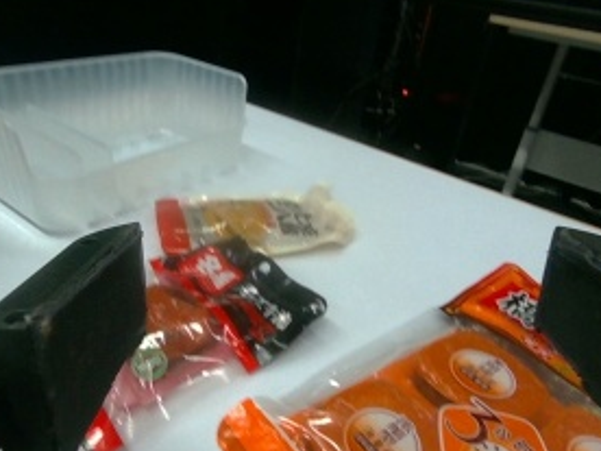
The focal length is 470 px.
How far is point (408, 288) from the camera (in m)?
0.357
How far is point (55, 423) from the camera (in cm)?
6.4
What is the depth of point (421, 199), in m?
0.492
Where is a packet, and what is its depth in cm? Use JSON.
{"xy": [286, 223], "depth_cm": 38.9}
